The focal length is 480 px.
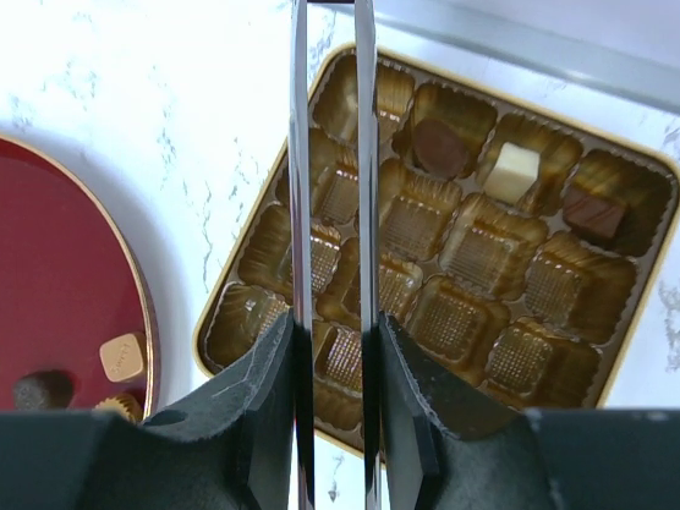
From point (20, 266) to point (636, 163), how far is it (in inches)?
13.92

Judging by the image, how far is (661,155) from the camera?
0.698 ft

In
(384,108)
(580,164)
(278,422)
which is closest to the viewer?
(278,422)

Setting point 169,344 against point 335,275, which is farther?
point 169,344

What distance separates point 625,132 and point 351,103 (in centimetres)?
16.0

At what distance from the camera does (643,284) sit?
0.688 feet

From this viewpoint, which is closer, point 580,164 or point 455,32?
point 580,164

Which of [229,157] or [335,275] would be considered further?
[229,157]

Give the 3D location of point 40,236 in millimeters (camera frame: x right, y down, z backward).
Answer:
(-190, -12, -303)

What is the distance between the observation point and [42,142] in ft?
1.037

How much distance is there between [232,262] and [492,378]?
0.150m

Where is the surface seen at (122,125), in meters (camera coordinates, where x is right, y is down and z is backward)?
(-0.141, -0.084, -0.310)

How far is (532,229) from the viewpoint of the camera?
9.14 inches

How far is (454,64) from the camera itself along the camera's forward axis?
29.0 cm

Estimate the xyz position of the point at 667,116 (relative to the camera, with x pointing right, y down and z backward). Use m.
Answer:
(0.188, -0.079, -0.271)

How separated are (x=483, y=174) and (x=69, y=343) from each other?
0.262 m

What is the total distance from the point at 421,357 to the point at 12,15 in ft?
1.256

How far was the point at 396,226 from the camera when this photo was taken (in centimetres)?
27.1

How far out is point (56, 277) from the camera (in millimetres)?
298

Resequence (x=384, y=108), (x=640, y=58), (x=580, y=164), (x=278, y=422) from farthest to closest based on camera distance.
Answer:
1. (x=640, y=58)
2. (x=384, y=108)
3. (x=580, y=164)
4. (x=278, y=422)

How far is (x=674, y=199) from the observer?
21.3 cm

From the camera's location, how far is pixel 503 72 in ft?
0.936

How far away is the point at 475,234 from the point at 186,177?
0.179 metres
